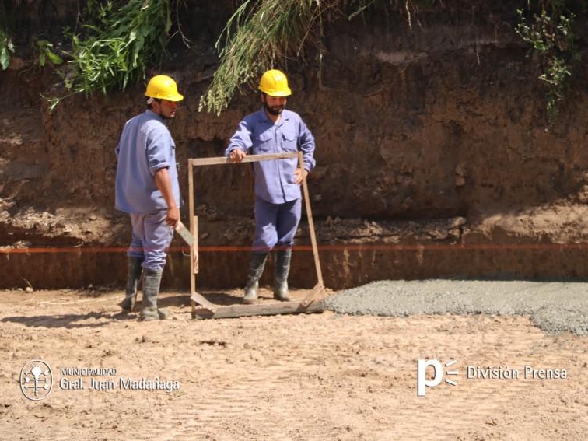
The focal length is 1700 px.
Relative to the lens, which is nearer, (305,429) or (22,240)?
(305,429)

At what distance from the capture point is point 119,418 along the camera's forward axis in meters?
9.90

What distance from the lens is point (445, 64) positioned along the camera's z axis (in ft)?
50.7

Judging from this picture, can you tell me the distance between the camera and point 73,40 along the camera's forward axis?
1742cm

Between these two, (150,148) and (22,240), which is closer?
(150,148)

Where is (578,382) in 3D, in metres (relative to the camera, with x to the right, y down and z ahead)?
(1.72, 0.98, 10.27)

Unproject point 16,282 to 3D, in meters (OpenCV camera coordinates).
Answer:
(-2.82, 0.63, 17.24)

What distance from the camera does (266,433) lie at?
925 centimetres

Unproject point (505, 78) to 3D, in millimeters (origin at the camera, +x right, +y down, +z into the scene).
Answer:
(1893, -1276, 15189)

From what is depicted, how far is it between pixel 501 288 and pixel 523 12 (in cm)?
268

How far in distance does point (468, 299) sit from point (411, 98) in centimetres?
269

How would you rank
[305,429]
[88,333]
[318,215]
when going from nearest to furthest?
[305,429]
[88,333]
[318,215]

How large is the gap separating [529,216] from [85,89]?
477 centimetres

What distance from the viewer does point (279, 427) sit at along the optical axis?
9.41 metres

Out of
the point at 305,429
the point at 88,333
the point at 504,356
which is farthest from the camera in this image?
the point at 88,333

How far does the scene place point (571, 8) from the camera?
49.6 ft

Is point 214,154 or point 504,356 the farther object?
point 214,154

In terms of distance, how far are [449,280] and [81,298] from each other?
381 centimetres

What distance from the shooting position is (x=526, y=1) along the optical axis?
15.2 m

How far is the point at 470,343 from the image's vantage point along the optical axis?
11889 mm

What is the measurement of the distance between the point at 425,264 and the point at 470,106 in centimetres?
149

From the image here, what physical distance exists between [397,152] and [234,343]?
3.85 metres

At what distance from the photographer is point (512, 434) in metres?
8.96
